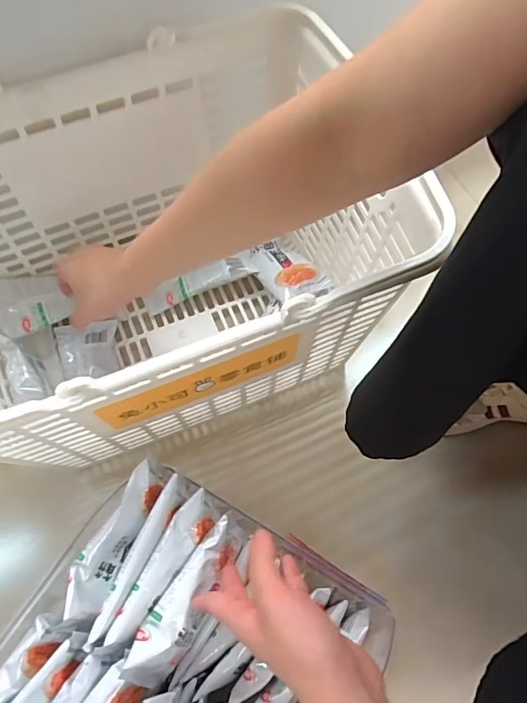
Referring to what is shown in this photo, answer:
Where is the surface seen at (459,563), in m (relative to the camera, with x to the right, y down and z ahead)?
(0.210, 0.230, 0.455)

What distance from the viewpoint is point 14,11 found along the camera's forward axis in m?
0.420

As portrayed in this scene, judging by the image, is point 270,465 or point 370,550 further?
point 270,465

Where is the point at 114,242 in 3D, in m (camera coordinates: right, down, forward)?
(-0.174, -0.118, 0.580)

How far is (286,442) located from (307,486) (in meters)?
0.056

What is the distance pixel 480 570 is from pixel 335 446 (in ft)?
0.656

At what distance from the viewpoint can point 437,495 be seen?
1.605 feet

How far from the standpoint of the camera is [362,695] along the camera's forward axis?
21.1 centimetres

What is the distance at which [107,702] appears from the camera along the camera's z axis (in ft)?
0.962

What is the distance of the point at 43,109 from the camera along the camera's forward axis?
45.9cm

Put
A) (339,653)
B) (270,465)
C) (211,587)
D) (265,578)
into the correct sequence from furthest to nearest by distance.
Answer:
1. (270,465)
2. (211,587)
3. (265,578)
4. (339,653)

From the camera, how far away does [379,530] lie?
0.477 meters

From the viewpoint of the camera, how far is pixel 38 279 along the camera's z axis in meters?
0.570

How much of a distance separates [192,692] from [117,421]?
0.231 meters

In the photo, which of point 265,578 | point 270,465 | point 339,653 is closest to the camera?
point 339,653

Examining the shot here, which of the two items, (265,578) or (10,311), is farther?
(10,311)

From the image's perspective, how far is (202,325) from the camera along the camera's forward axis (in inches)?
22.71

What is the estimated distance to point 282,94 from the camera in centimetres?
50.7

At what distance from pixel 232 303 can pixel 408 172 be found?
13.32 inches

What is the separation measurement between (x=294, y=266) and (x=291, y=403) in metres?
0.162

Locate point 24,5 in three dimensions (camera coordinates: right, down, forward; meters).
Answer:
(-0.188, -0.267, 0.422)

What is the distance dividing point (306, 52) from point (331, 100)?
0.245m

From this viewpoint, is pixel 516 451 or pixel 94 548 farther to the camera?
pixel 516 451
